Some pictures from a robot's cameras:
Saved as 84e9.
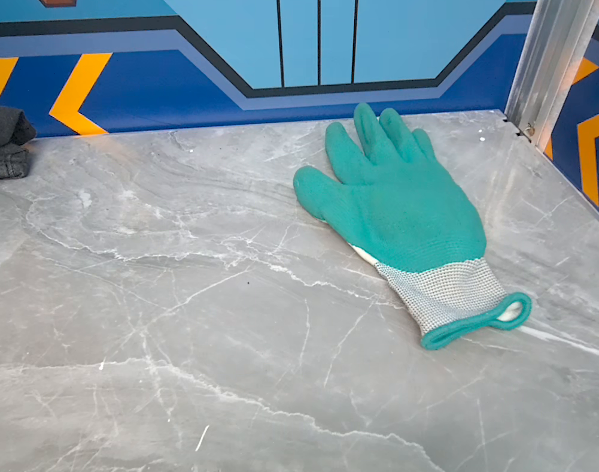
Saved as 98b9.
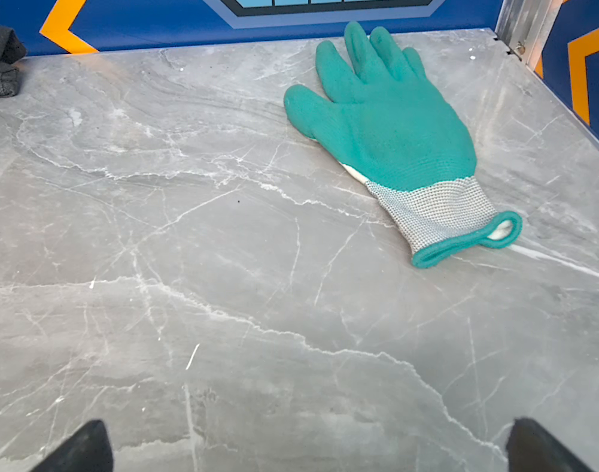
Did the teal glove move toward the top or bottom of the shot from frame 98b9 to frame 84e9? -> bottom
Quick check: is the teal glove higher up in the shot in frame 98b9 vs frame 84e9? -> yes
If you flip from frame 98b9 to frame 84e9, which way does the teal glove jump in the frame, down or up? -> down
